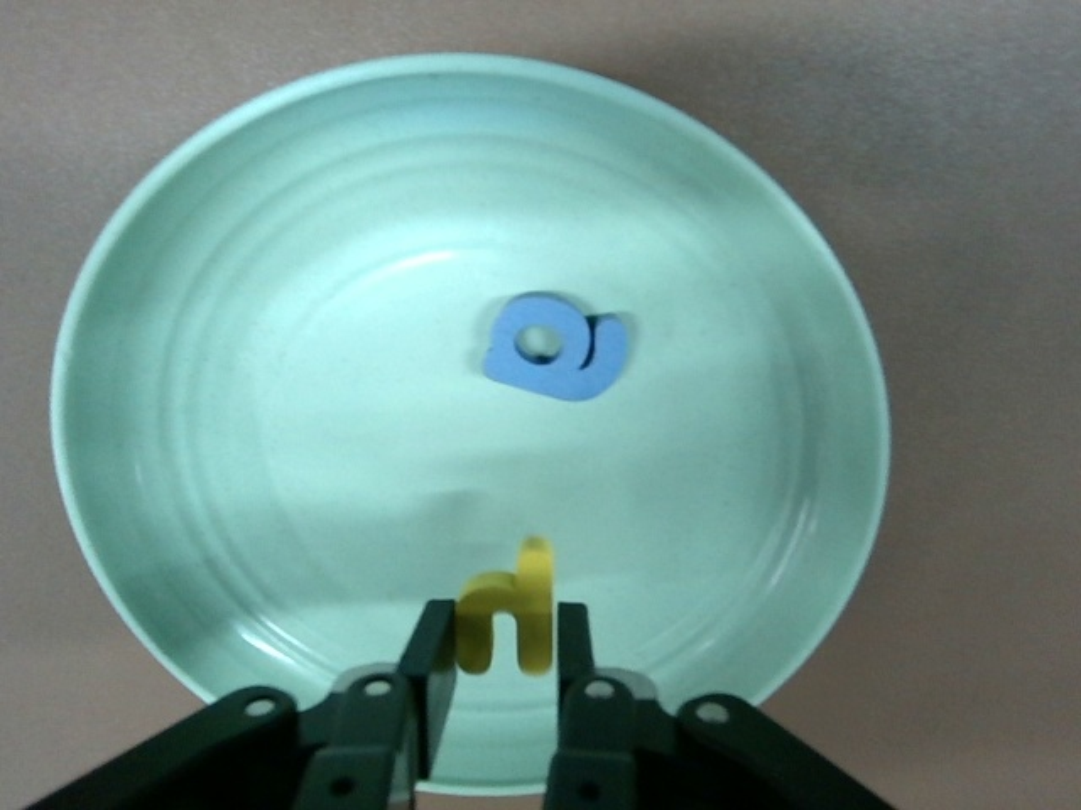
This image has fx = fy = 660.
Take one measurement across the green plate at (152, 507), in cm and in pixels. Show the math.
True span ≈ 18.7 cm
Edge pixels: (53, 375), (884, 387)
Span in the image = √((884 − 53)² + (387 − 375)²) = 831 px
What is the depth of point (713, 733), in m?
0.104
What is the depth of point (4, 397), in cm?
17.7
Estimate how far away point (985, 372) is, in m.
0.177
